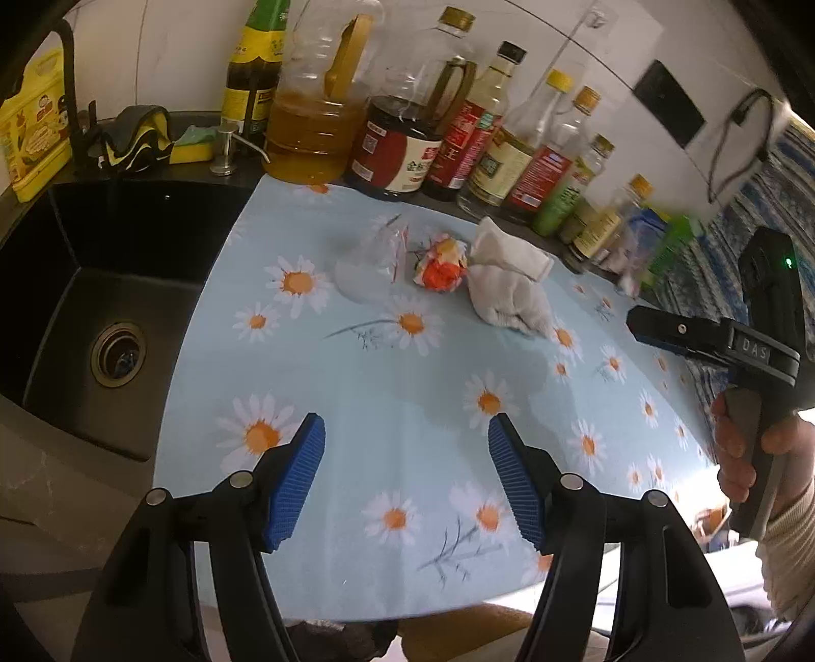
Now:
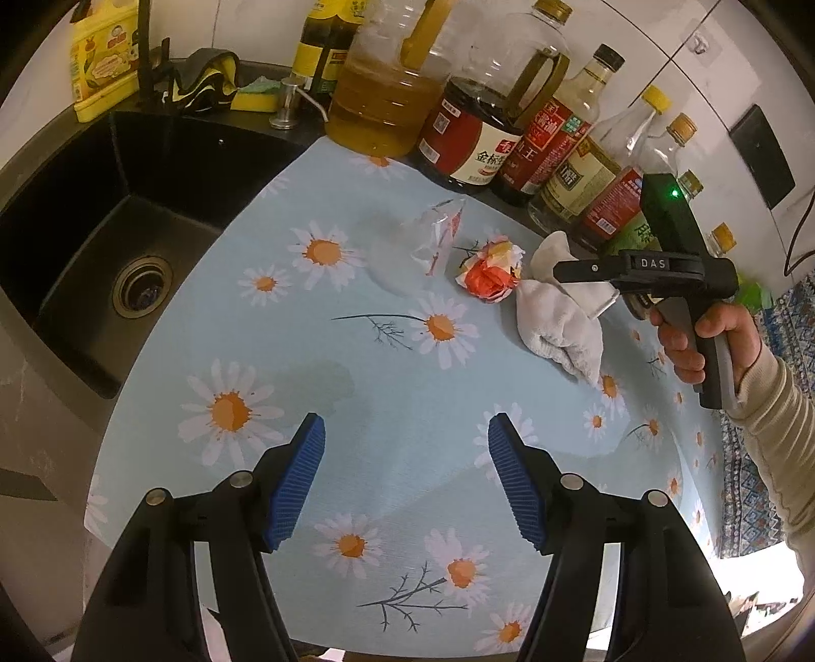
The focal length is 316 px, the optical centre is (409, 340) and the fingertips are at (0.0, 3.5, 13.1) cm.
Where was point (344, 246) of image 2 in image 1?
[313, 273]
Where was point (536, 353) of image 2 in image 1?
[495, 324]
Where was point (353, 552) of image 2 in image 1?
[398, 523]
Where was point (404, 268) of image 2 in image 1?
[370, 281]
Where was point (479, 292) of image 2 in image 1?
[436, 286]
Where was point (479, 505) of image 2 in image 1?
[483, 458]
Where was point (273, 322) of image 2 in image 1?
[275, 352]
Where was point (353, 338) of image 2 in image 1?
[344, 349]
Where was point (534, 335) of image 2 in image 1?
[490, 310]
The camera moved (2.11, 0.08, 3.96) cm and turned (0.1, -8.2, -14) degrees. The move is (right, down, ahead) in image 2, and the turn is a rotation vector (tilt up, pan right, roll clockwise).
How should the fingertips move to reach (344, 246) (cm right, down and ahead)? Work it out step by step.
In image 1: (313, 273)
Lens distortion: small
Without the rotation = (313, 273) rotated by (-0.1, 8.2, 14) degrees = (378, 260)
Parallax in x = 378 − 344 = 34 px
Pixels from centre = 378 − 409 = -31 px
Depth = (focal length × move right − pixels from centre × move ahead) / parallax = (316 × 2.11 − (-31) × 3.96) / 34 = (666.76 − (-122.76)) / 34 = 789.52 / 34 = 23.2 cm
Right of the camera ≈ -5.0 cm
Down from the camera ≈ -7.3 cm
From the fingertips = (right, down, depth) − fingertips = (-5.0, -7.3, 23.2) − (0.0, 3.5, 13.1) = (-5.0, -10.8, 10.1) cm
Would the fingertips close on that exact spot? no
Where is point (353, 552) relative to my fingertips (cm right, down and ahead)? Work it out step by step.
In image 1: (398, 523)
Lens distortion: noticeable, but triangulation still works here
Without the rotation = (398, 523) rotated by (-0.1, 8.2, 14) degrees = (399, 520)
Parallax in x = 399 − 353 = 46 px
Pixels from centre = 399 − 409 = -10 px
Depth = (focal length × move right − pixels from centre × move ahead) / parallax = (316 × 2.11 − (-10) × 3.96) / 46 = (666.76 − (-39.6)) / 46 = 706.36 / 46 = 15.4 cm
Right of the camera ≈ -3.3 cm
Down from the camera ≈ 12.5 cm
From the fingertips = (right, down, depth) − fingertips = (-3.3, 12.5, 15.4) − (0.0, 3.5, 13.1) = (-3.3, 9.0, 2.3) cm
Would the fingertips close on that exact spot? no
